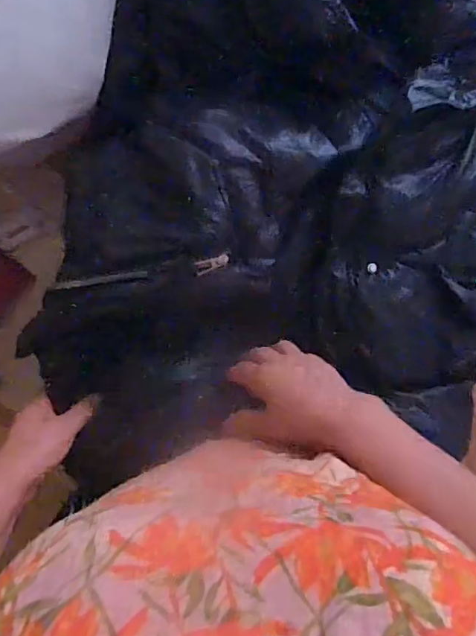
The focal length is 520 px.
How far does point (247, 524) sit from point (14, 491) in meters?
0.279

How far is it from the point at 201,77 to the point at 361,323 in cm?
30.5

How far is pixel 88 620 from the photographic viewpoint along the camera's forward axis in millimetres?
244

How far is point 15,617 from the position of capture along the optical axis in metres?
0.257

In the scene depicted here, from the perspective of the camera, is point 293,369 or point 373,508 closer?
point 373,508

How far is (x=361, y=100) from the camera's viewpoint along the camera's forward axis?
0.497 m

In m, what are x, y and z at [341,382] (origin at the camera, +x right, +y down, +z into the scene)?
(0.093, 0.054, 0.467)

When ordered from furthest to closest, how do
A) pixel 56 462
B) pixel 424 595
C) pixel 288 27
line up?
1. pixel 56 462
2. pixel 288 27
3. pixel 424 595

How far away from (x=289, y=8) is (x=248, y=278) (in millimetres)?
272

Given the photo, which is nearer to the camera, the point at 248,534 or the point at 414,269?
the point at 248,534

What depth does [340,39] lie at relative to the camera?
481 millimetres

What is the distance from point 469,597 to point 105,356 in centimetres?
39.2

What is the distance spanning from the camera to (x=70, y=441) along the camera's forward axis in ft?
1.757

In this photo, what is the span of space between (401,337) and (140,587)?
1.281ft

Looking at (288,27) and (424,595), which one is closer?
(424,595)

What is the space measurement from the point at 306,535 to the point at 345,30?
0.451 metres

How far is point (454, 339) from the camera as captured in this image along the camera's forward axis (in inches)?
22.42

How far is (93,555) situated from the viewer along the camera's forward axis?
0.271m

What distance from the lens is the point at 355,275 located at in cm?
54.4

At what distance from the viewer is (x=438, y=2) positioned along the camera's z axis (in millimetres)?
494

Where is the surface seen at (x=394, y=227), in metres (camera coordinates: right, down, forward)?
(0.168, -0.098, 0.532)

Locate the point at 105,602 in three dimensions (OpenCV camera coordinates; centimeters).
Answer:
(-5.5, 12.0, 24.9)

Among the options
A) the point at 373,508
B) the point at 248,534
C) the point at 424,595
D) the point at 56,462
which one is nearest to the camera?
the point at 424,595
